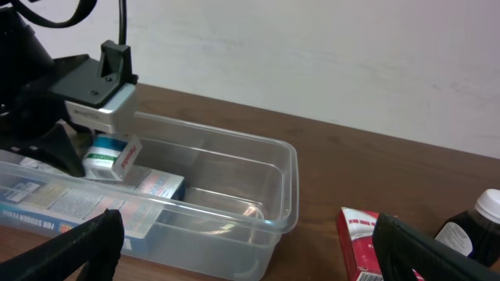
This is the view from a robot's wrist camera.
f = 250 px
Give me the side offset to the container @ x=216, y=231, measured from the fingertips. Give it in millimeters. 27 millimeters to the left
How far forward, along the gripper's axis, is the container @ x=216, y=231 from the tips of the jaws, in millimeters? approximately 91 millimeters
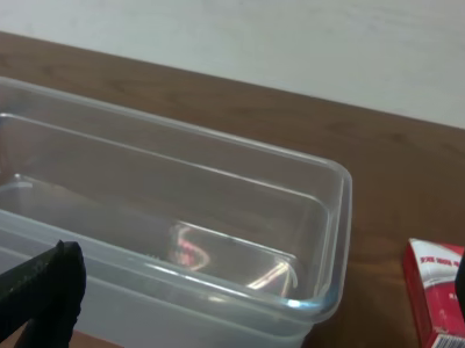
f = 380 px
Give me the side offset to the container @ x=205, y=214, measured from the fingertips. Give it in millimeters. 60 millimeters to the left
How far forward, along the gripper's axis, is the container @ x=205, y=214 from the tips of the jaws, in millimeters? approximately 211 millimeters
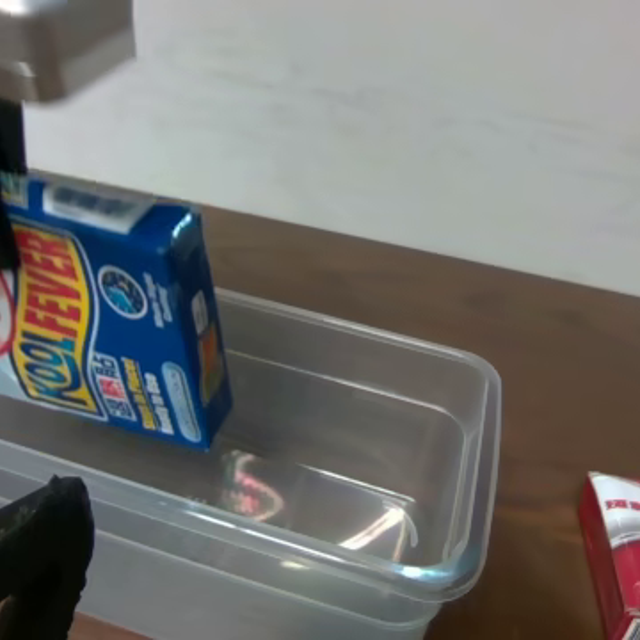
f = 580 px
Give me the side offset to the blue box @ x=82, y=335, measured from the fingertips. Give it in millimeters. 113 millimeters to the left
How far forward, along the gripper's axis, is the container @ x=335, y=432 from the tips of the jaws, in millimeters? approximately 212 millimeters
